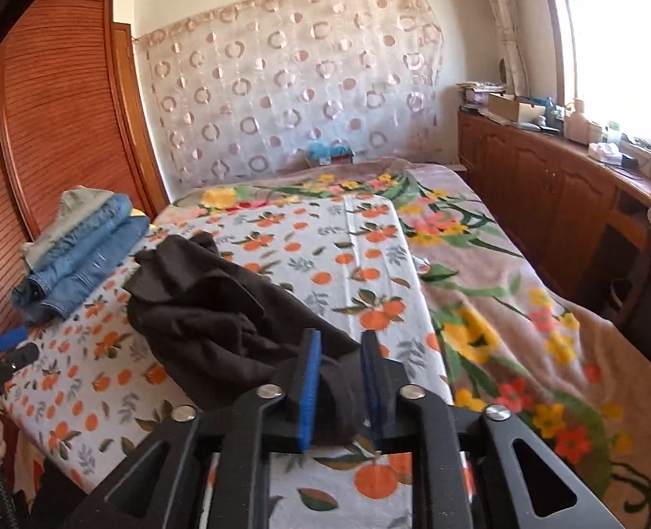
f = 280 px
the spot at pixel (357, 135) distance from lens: 2.0 m.
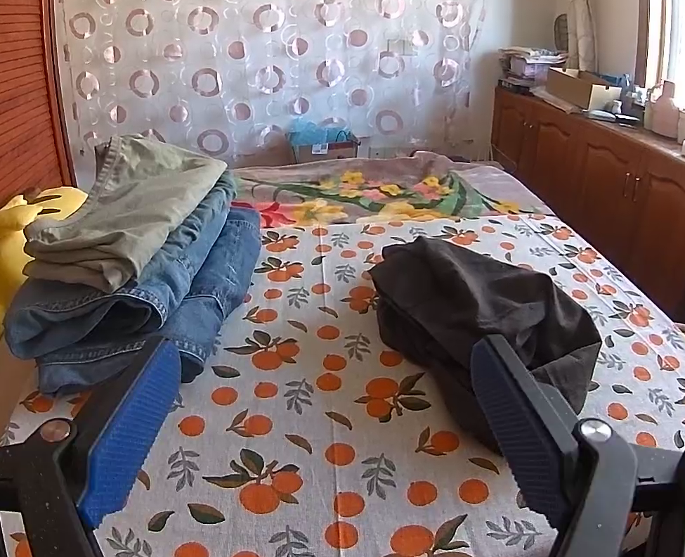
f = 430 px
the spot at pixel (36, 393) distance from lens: 0.3 m.
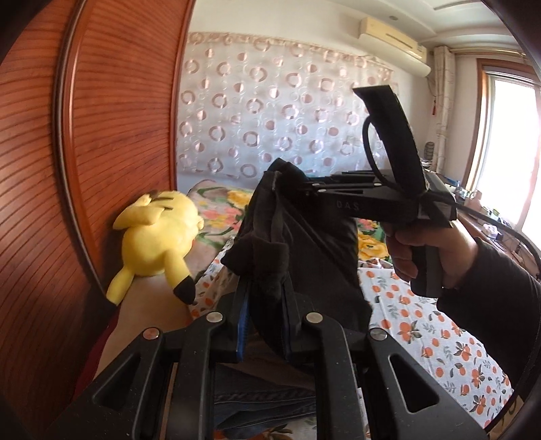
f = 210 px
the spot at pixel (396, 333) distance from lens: 0.3 m.
